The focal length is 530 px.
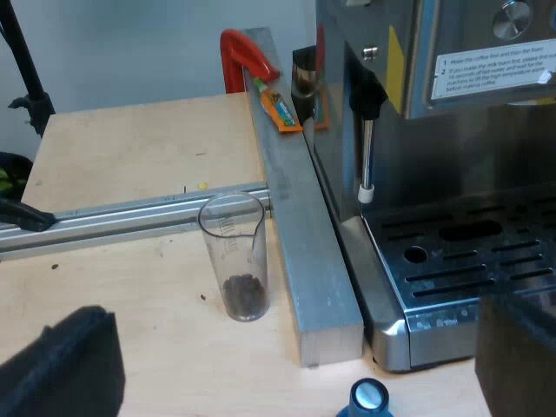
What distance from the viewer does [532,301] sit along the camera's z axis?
1.322 ft

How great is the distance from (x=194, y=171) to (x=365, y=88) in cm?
29.9

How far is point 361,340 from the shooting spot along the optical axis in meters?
0.417

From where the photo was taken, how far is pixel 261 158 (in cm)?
58.6

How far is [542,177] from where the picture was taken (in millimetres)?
490

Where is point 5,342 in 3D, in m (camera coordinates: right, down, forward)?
(-0.246, 0.107, 0.468)

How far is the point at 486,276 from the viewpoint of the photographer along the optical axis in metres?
0.419

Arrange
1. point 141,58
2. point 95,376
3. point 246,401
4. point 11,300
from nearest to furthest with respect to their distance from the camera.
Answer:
1. point 95,376
2. point 246,401
3. point 11,300
4. point 141,58

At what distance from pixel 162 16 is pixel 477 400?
1.033 metres

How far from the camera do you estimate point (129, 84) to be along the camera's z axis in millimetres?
1250

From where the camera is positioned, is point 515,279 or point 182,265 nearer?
point 515,279

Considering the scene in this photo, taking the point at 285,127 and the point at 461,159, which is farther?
the point at 285,127

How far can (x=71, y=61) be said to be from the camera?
1.191 meters

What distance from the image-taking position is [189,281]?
508 millimetres

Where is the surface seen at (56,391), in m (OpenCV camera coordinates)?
(-0.038, 0.028, 0.087)

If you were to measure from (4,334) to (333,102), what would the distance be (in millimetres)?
356

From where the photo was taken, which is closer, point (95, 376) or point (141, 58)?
point (95, 376)

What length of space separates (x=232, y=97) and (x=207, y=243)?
39.2 cm

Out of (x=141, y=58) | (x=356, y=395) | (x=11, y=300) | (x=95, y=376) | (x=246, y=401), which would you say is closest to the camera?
(x=95, y=376)

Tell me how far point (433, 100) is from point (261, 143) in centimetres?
31.8

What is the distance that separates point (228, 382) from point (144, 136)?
382 mm

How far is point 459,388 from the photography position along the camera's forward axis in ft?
1.357

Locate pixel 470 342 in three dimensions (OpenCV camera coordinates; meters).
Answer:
(0.143, 0.093, 0.409)
